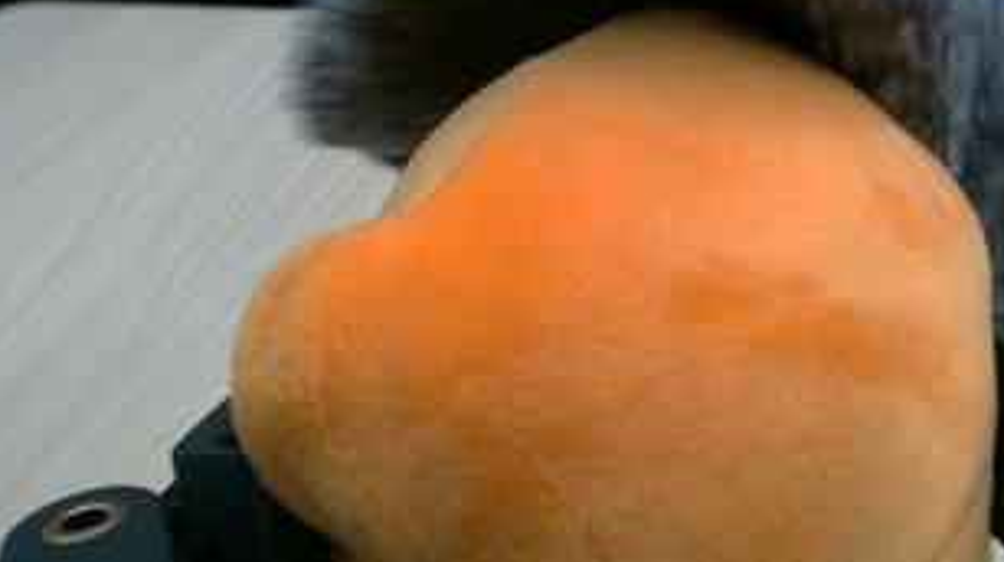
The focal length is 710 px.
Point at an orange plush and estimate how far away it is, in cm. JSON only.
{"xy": [613, 400], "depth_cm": 5.9}
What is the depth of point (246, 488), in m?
0.069
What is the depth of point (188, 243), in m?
0.289
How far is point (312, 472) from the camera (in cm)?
6.0
